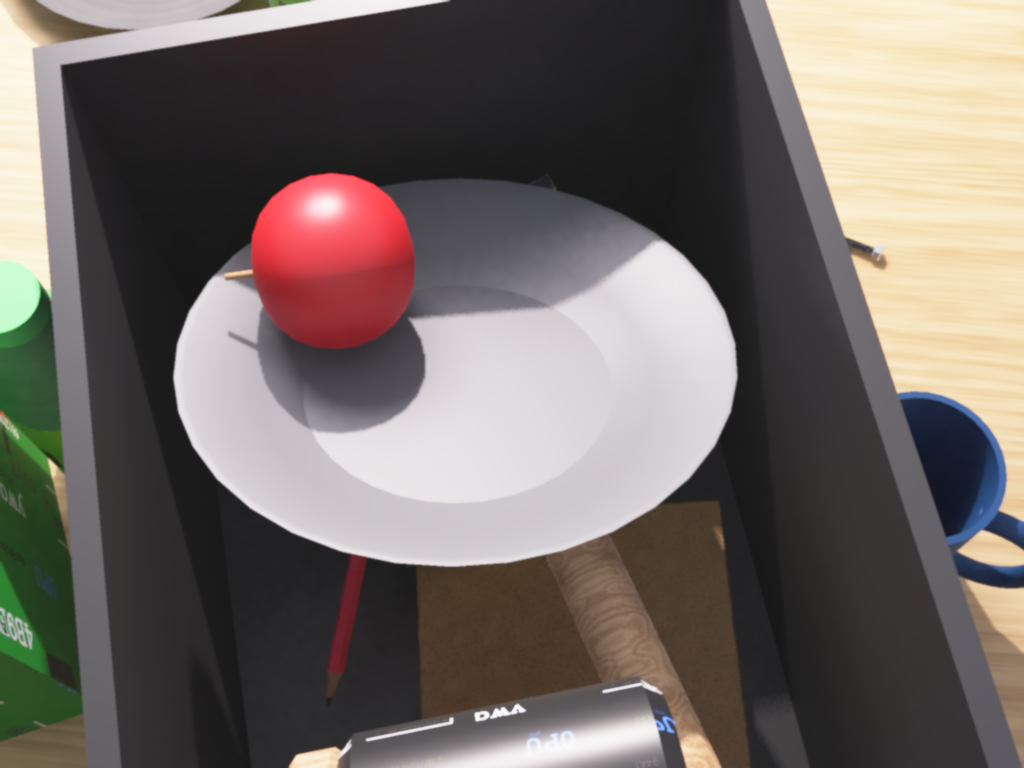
The plate at <473, 388> lies at roughly 49 centimeters from the camera.
The spot at pixel <2, 610> lies at roughly 50 centimeters from the camera.
The bolt at <866, 248> lies at roughly 68 centimeters from the camera.
The spot at pixel <530, 149> lies at roughly 58 centimeters from the camera.
The spot at pixel <827, 740> lies at roughly 55 centimeters from the camera.
The spot at pixel <275, 1> lies at roughly 68 centimeters from the camera.
